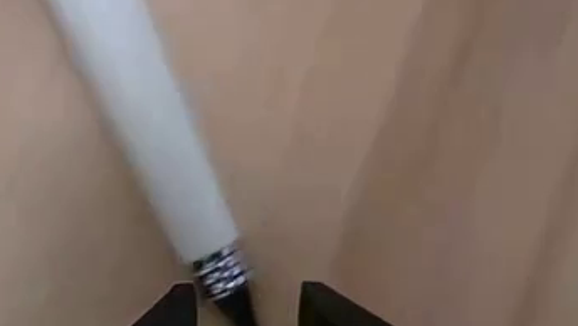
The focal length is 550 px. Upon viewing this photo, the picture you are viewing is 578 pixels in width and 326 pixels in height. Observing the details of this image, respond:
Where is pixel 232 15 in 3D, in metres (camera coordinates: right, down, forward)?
(-0.012, -0.031, 0.116)

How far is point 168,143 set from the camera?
0.107 meters

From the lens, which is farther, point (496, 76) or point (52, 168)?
point (496, 76)

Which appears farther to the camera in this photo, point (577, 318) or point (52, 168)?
point (577, 318)

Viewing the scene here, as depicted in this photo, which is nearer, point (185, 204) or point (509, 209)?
point (185, 204)

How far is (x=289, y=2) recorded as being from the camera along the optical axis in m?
0.121

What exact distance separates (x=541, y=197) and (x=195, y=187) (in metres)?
0.084

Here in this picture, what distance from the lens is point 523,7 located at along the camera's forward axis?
5.50 inches

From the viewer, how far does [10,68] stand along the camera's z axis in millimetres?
101

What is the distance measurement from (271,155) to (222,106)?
1.5cm

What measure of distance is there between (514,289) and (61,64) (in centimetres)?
11.5

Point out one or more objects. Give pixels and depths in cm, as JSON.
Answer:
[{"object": "white-handled fork", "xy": [126, 89], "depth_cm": 10.5}]

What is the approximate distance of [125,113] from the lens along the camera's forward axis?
105 mm

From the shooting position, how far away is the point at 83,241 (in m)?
0.104

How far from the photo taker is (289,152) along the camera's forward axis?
12.0 centimetres

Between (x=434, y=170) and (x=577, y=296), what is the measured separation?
5.0 centimetres

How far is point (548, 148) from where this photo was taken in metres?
0.141

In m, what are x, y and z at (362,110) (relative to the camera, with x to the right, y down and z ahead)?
(0.015, -0.011, 0.125)
